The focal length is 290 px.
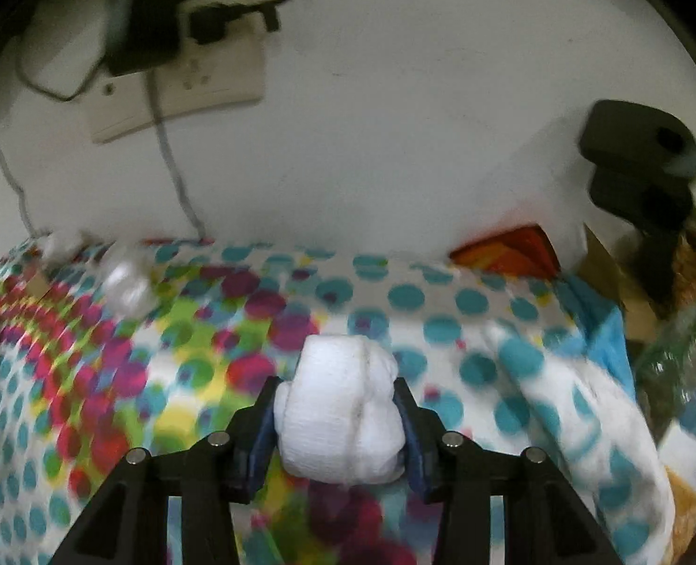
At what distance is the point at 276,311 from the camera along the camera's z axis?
168mm

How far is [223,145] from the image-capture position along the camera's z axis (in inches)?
7.16

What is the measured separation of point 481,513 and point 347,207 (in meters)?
0.204

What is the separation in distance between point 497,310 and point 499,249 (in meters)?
0.069

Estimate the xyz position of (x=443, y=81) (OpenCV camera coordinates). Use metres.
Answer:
(0.060, -0.126, 0.142)

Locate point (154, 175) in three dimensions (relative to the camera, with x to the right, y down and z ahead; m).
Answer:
(-0.163, -0.096, 0.196)

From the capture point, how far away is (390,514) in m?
0.089

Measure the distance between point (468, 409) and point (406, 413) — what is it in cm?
5.9

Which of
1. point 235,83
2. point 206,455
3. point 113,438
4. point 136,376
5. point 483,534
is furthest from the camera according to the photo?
point 235,83

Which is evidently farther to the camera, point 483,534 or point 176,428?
point 176,428

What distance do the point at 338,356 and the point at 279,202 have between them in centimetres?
15.5

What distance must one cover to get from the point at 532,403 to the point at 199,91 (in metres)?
0.284

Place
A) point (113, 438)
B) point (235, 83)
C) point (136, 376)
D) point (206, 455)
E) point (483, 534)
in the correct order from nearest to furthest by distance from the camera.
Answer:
point (483, 534) → point (206, 455) → point (113, 438) → point (136, 376) → point (235, 83)

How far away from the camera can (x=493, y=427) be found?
115 millimetres

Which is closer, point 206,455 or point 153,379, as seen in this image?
point 206,455

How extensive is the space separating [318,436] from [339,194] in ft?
0.562

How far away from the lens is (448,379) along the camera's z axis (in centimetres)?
13.7

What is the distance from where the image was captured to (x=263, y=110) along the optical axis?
165 millimetres

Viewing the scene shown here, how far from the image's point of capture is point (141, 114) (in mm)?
157

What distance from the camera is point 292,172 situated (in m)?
0.197

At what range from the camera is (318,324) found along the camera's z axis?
0.161 meters

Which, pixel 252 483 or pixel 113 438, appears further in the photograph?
pixel 113 438

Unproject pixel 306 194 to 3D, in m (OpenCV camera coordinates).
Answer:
(-0.030, -0.066, 0.209)
